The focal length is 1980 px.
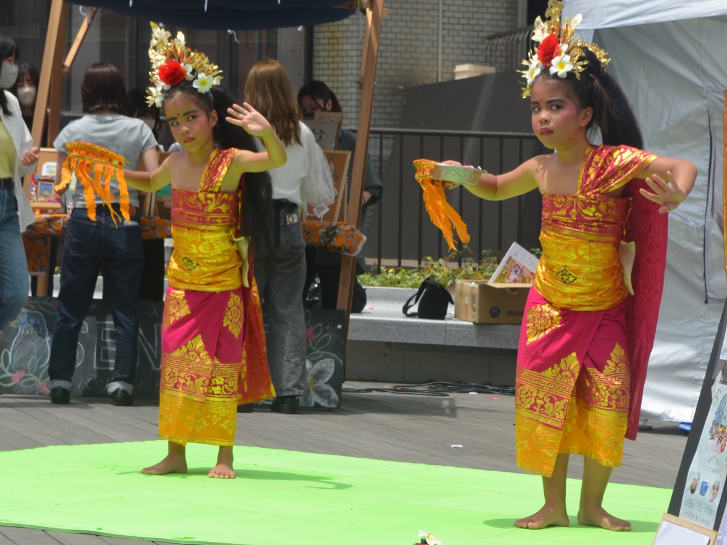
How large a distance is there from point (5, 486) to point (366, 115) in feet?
17.6

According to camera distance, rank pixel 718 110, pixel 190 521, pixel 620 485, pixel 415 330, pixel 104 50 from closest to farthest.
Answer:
1. pixel 190 521
2. pixel 620 485
3. pixel 718 110
4. pixel 415 330
5. pixel 104 50

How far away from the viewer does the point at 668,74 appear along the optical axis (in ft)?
37.8

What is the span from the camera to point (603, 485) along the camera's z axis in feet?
23.0

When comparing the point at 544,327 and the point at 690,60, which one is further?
the point at 690,60

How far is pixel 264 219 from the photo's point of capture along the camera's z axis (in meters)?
8.58

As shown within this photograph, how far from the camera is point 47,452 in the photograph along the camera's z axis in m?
9.24

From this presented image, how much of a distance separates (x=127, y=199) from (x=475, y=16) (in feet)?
54.6

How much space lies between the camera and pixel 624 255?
708 centimetres

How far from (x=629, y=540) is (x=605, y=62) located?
1762mm

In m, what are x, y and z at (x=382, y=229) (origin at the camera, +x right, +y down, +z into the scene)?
(0.20, -0.44, 20.50)

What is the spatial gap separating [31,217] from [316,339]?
2.07 meters

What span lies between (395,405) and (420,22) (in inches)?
472

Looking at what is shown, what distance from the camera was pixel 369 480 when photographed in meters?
8.44

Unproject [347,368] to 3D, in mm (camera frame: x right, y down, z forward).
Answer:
(-119, 728, 14999)

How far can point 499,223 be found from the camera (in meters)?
18.2

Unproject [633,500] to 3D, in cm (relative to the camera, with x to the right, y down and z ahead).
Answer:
(110, 92, 803)

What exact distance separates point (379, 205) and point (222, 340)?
1016 cm

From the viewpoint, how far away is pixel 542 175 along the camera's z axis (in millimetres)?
7215

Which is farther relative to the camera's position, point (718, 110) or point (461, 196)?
point (461, 196)

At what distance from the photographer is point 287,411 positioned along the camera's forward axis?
11838 millimetres

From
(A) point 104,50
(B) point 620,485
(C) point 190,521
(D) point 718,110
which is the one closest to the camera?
(C) point 190,521

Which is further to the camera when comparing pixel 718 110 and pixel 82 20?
pixel 82 20
